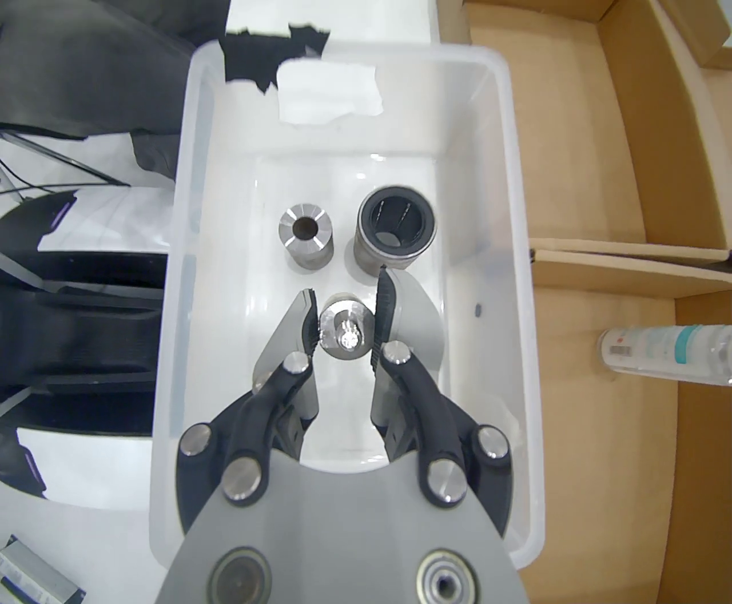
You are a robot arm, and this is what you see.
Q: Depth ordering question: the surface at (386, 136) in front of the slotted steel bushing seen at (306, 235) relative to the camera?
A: no
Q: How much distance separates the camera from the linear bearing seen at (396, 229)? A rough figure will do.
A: about 21 centimetres
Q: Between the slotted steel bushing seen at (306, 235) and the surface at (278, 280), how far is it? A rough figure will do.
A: about 6 centimetres
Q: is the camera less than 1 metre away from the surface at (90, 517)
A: yes
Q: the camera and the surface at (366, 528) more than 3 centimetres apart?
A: yes
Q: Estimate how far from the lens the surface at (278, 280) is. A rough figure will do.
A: about 24 centimetres
